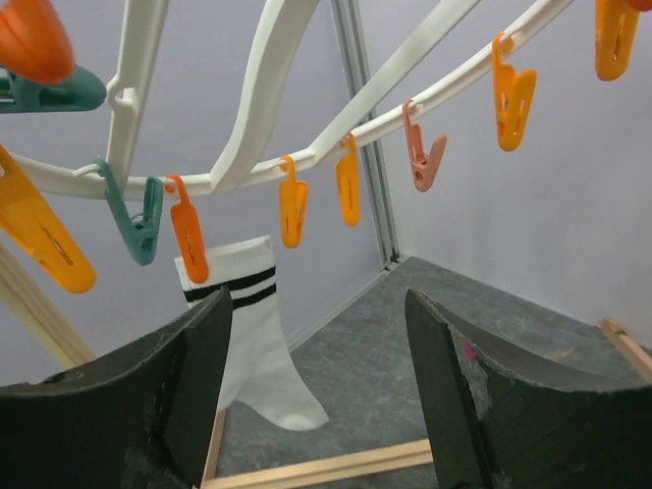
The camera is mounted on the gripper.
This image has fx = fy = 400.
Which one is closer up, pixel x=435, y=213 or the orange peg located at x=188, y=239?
The orange peg located at x=188, y=239.

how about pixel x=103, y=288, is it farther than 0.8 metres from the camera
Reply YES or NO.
NO.

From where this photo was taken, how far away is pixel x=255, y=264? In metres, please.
About 0.305 metres.

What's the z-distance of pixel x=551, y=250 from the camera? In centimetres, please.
About 58.3 centimetres.

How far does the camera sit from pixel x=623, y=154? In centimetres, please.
About 45.1 centimetres.

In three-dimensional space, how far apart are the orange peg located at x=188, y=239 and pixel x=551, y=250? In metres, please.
About 0.527 metres.

